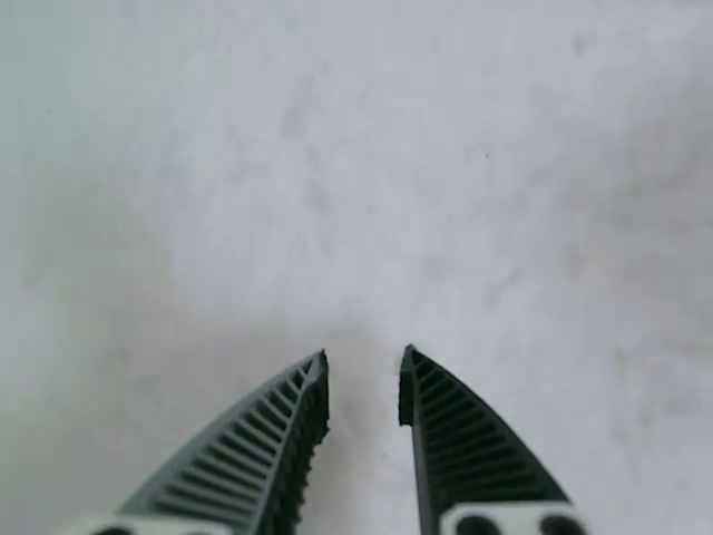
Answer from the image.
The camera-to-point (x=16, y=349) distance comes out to 0.160 metres.
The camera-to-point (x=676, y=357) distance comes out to 0.144 metres.
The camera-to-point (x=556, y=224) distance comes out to 0.152 metres.
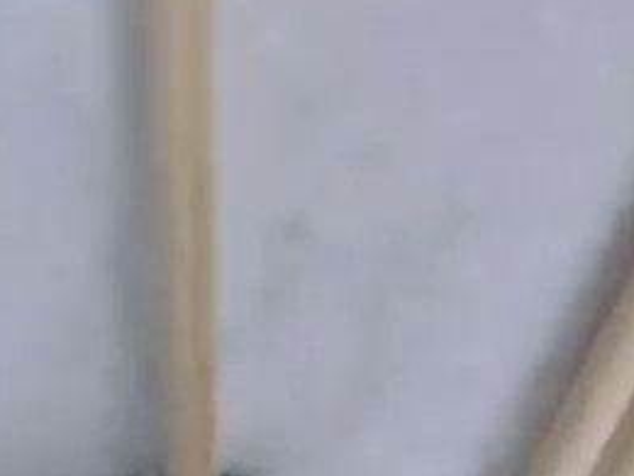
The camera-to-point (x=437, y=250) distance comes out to 0.115 metres.
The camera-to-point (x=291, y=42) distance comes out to 0.104 metres.
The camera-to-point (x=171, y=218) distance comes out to 0.110 metres.
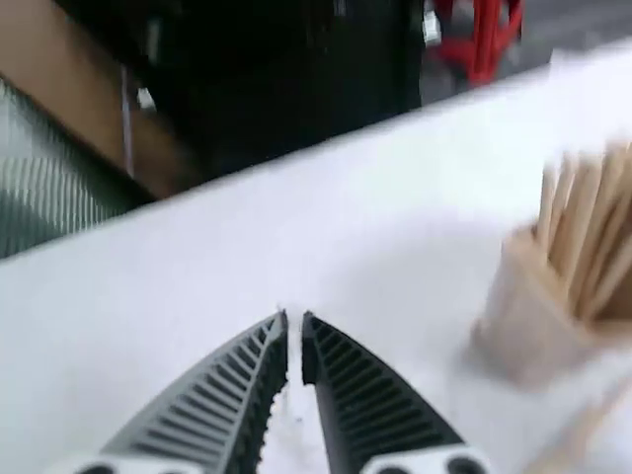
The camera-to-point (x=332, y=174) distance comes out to 0.449 metres.
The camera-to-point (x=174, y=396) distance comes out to 0.096 metres.
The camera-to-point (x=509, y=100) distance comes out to 0.452 metres.
